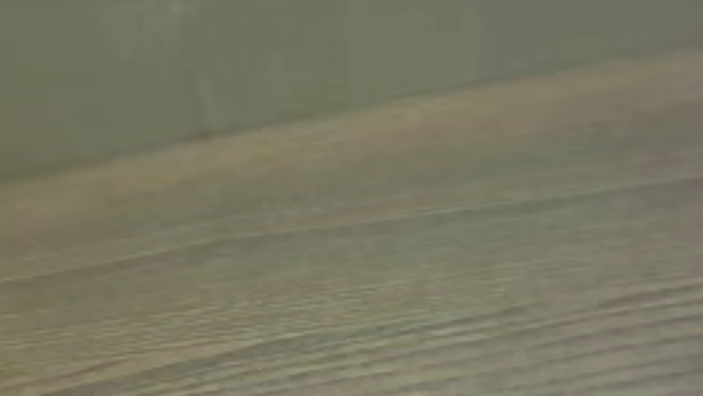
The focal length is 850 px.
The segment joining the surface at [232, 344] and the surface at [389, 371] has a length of 80 mm.
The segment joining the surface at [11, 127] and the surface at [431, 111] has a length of 307 mm.
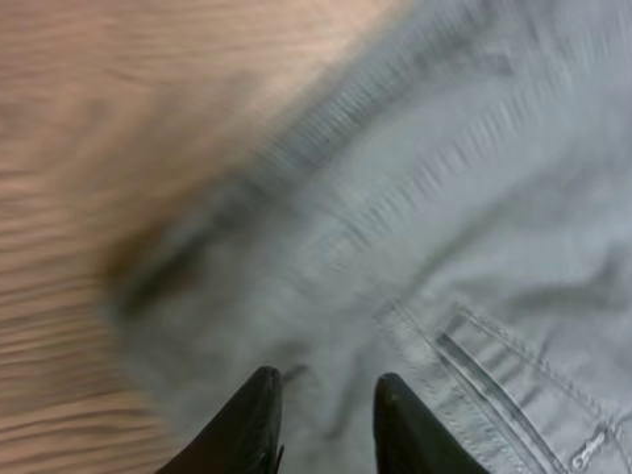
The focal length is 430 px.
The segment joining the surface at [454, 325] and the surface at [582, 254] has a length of 70 mm.
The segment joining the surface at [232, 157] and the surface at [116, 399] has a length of 114 mm.
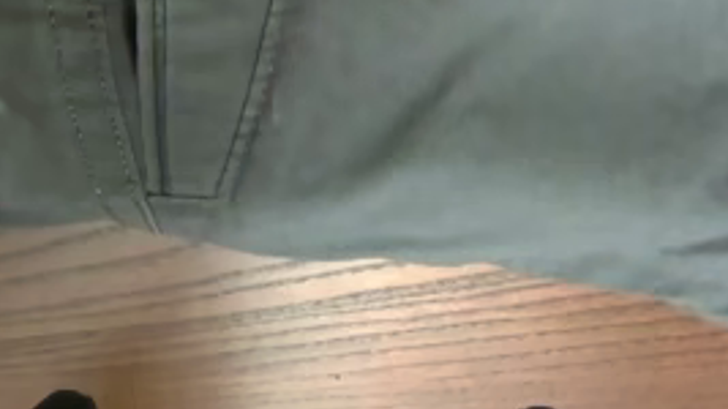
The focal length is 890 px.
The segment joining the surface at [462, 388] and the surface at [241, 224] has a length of 101 mm.
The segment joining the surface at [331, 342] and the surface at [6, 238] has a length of 102 mm.
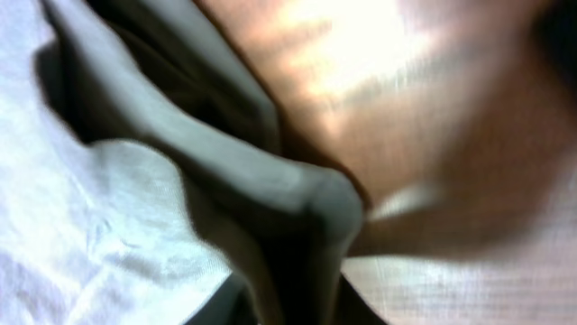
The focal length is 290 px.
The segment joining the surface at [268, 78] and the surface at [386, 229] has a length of 56 mm.
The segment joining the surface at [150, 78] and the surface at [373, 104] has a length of 71 mm.
